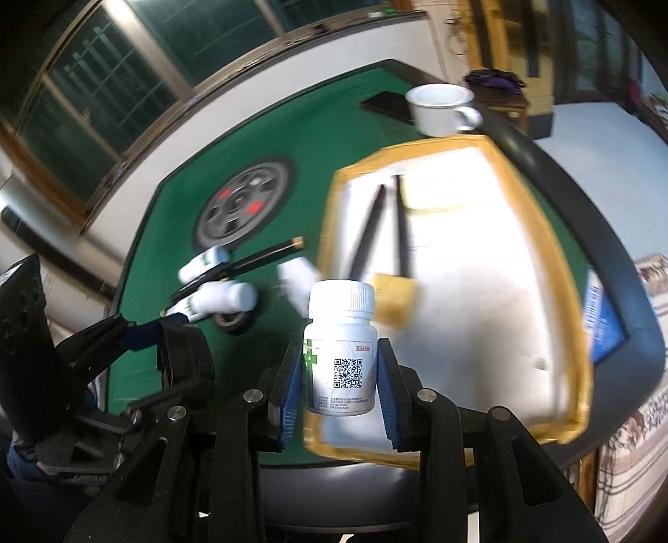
- Estimate how far from the lens the white mug at [440, 108] is.
- 24.3 centimeters.
- Between the square code label at [340, 364] and the yellow block at [394, 303], what's closest to the camera?
- The square code label.
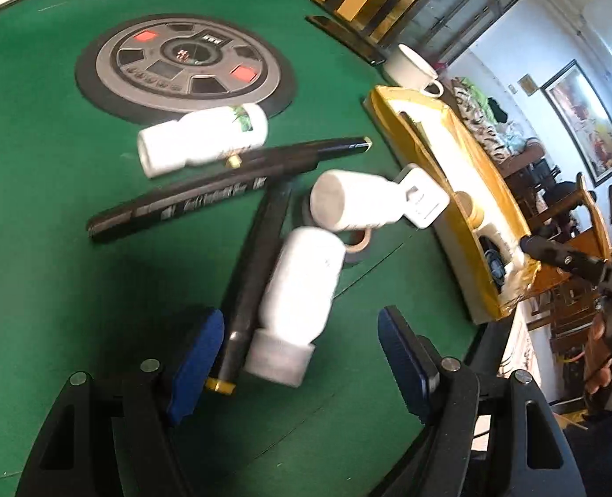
- Estimate how far from the lens the black pen at [253, 274] is.
- 13.7 centimeters.
- Between the point at [235, 53] and the white bottle at [297, 298], what's closest to the camera?
- The white bottle at [297, 298].
